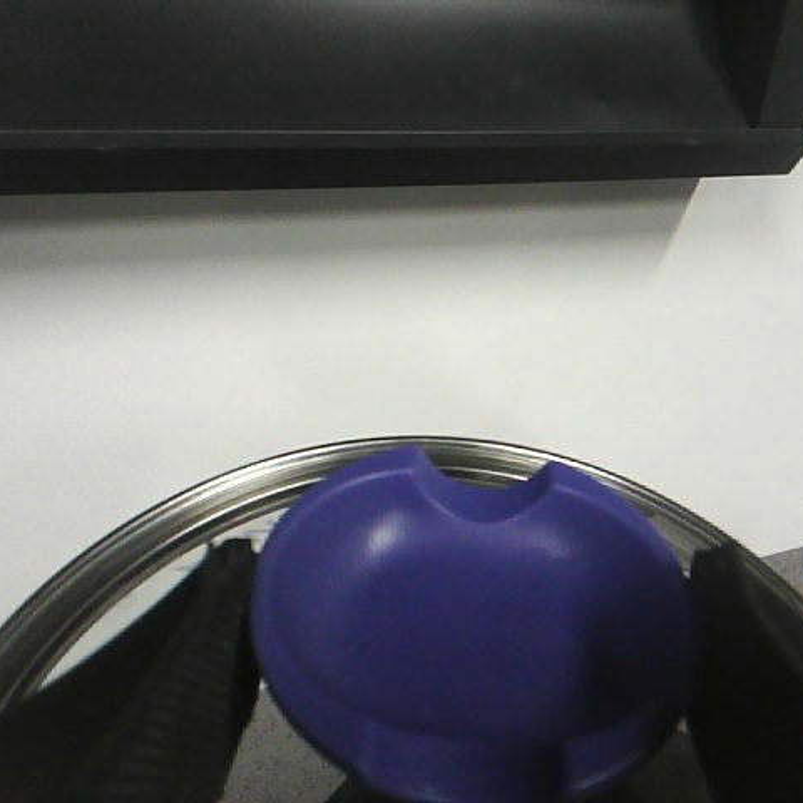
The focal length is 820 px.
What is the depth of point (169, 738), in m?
0.091
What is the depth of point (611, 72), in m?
0.373
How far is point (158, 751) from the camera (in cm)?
8.7
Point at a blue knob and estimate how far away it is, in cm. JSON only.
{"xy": [469, 643], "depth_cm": 11.6}
